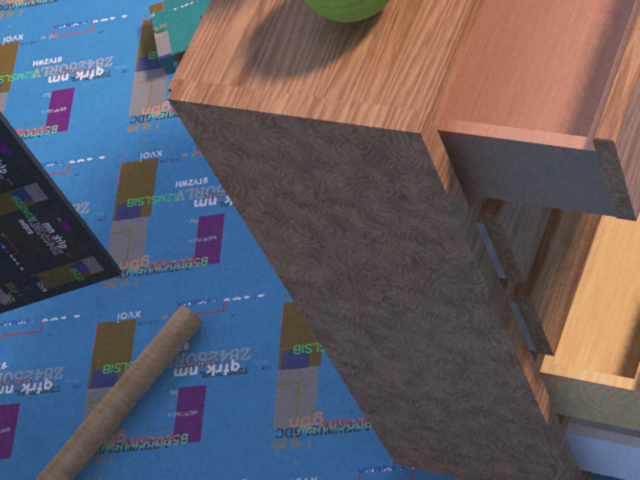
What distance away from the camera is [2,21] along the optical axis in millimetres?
1766

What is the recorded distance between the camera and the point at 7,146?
126.7cm

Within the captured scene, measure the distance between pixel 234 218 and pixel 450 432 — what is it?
0.372m

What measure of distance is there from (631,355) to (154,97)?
2.038ft

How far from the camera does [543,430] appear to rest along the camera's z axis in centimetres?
117.5

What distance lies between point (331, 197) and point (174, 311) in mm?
530

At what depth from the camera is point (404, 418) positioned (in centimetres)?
125.2

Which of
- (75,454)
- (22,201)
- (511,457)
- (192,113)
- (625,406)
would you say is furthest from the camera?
(75,454)

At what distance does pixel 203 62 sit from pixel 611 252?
16.64 inches

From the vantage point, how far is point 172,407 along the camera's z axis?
143.8cm

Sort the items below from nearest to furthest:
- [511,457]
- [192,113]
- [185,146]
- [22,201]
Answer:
[192,113] < [511,457] < [22,201] < [185,146]

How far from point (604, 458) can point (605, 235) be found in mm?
167

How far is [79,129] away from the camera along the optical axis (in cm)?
164.8

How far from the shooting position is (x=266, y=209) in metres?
1.033

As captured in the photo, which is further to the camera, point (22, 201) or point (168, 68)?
point (168, 68)

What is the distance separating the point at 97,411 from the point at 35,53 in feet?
1.509

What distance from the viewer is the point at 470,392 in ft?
3.819

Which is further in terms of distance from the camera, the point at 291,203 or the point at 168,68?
the point at 168,68

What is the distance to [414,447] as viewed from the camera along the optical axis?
4.255 feet

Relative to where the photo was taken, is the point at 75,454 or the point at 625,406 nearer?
the point at 625,406

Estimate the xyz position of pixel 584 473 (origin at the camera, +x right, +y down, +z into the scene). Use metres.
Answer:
(0.200, 0.177, 1.274)

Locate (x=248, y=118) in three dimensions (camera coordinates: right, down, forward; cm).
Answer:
(-4.0, -6.8, 94.2)

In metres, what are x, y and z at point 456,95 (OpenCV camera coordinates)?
(0.082, -0.087, 1.014)
